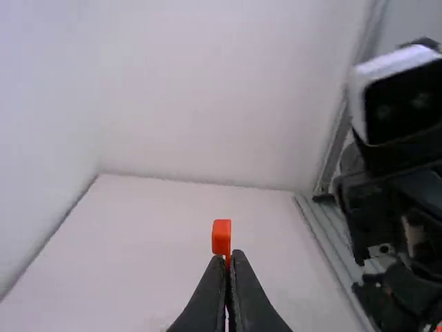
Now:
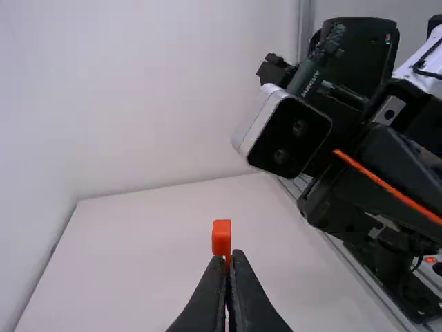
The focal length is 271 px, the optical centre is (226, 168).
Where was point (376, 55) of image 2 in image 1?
out of view
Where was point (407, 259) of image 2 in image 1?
[417, 327]
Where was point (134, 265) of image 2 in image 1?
[139, 250]
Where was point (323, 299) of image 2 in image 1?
out of view
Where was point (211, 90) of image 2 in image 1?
[255, 100]
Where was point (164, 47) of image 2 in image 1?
[221, 48]
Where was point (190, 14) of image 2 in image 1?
[255, 22]
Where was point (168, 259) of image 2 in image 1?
[174, 253]
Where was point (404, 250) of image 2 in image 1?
[417, 315]
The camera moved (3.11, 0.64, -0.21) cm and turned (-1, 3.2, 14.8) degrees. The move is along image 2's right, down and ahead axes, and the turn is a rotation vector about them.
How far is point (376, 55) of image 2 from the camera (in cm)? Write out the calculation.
In image 1: out of view, so can't triangulate
Depth by eye ≈ 21.2 cm
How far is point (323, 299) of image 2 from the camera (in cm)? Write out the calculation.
In image 1: out of view, so can't triangulate
Depth by eye ≈ 51.6 cm
